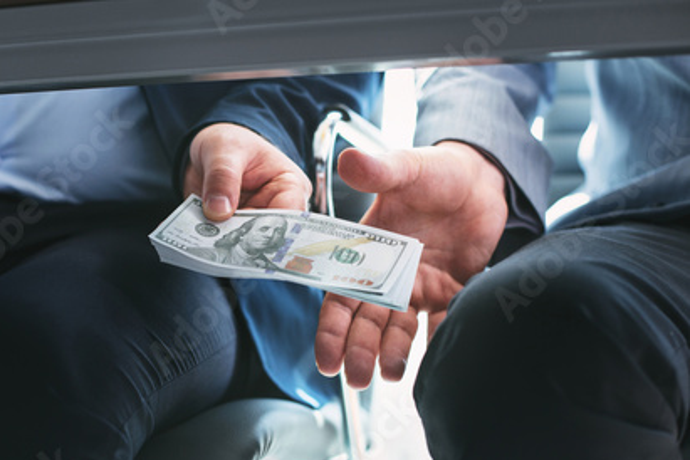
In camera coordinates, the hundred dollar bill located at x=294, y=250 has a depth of 69 centimetres.
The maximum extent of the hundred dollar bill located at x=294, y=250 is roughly 15 centimetres.
